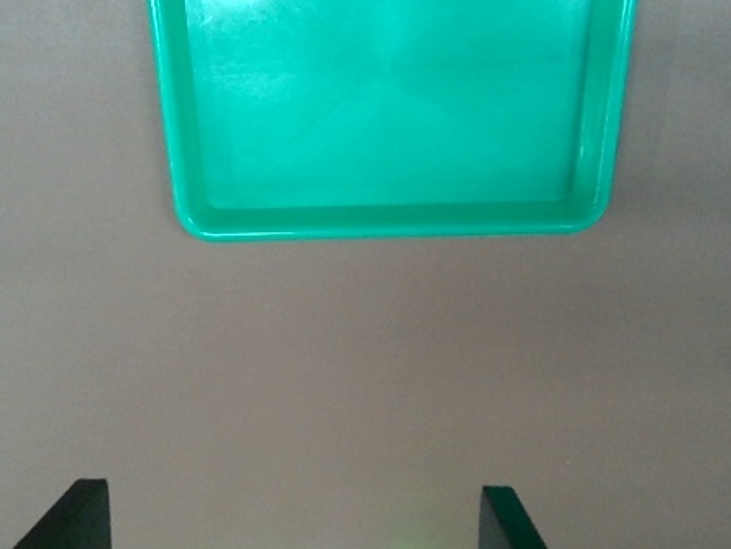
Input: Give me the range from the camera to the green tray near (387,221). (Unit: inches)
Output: 19.9
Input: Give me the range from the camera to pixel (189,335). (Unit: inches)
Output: 22.0
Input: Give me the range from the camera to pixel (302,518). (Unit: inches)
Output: 25.4
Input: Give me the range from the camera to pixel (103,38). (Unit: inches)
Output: 18.1
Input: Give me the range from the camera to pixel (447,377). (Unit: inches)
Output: 22.9
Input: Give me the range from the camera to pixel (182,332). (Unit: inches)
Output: 21.9
